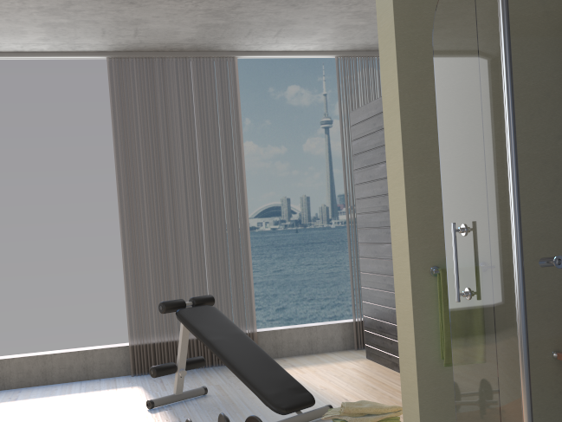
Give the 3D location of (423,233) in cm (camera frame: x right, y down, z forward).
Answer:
(62, 10, 333)

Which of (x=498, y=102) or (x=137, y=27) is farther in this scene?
(x=137, y=27)

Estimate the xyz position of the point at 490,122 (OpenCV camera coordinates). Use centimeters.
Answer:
(72, -30, 262)

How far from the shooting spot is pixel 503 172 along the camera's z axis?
2546mm

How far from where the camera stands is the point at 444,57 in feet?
9.62

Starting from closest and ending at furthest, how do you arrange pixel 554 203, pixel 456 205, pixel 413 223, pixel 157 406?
pixel 554 203
pixel 456 205
pixel 413 223
pixel 157 406

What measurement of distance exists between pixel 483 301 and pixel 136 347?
14.7 ft

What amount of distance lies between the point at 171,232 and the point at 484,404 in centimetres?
439

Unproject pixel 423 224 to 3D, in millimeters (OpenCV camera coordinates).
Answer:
(620, 60, 3327)

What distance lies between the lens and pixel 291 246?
37175mm

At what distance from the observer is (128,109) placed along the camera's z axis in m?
6.73

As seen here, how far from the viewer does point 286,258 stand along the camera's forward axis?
37.3m

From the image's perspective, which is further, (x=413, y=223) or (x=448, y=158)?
(x=413, y=223)

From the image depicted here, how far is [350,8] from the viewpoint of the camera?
18.8 feet

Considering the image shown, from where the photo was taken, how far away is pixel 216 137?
6.86 metres

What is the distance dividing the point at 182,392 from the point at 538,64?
376cm

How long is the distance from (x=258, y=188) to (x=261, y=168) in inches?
38.4

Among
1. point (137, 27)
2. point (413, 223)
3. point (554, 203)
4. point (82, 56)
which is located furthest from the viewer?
point (82, 56)

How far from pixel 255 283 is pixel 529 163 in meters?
35.5

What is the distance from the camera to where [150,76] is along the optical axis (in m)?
6.78

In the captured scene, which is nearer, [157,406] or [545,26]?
[545,26]

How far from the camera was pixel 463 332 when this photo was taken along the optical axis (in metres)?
2.89

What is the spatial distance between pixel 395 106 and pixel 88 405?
3.48 metres
